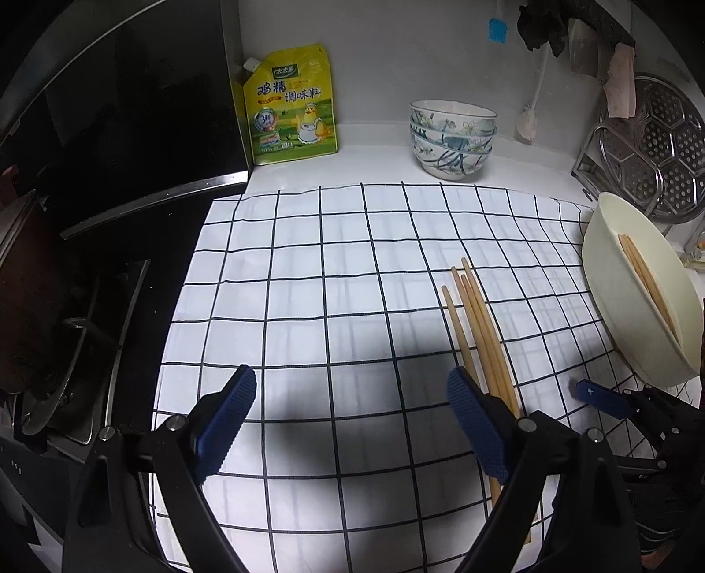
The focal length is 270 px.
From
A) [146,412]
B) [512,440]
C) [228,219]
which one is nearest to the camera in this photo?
[512,440]

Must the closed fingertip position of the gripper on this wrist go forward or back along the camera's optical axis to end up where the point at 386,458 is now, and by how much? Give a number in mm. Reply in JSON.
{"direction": "forward", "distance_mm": 20}

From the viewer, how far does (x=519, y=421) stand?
0.225 ft

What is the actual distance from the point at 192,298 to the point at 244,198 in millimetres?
138

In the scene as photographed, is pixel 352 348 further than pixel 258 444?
Yes

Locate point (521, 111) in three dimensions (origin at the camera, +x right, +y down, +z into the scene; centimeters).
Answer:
(31.1, -33.9, 33.5)

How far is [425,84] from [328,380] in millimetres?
429

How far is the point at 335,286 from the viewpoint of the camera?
226 mm

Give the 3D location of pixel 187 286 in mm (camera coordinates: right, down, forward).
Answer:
(-151, -9, 215)

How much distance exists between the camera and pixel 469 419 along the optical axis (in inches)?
3.35

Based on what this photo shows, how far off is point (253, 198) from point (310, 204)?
0.228 feet

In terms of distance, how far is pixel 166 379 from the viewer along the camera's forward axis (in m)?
0.16

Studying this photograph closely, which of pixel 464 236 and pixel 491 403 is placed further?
pixel 464 236

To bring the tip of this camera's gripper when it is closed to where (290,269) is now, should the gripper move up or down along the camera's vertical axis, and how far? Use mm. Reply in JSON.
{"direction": "up", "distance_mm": 58}

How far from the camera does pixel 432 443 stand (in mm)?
156

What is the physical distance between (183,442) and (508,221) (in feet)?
1.17

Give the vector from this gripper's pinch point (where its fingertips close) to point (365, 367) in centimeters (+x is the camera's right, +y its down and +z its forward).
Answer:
(1.0, 1.6, 5.7)

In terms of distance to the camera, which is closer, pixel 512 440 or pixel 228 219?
pixel 512 440

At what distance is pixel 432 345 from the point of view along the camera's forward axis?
19.7 cm

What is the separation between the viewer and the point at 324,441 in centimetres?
15.6

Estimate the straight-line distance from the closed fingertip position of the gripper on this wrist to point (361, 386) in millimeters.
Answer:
56

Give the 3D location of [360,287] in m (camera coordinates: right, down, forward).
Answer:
(0.007, -0.007, 0.226)

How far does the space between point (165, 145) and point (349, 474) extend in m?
0.42

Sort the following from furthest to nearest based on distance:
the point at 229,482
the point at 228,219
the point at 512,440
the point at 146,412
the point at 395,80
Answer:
the point at 395,80, the point at 228,219, the point at 146,412, the point at 229,482, the point at 512,440

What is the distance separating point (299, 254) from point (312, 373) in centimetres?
11.3

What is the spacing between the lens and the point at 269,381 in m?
0.18

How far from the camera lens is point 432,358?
0.627 feet
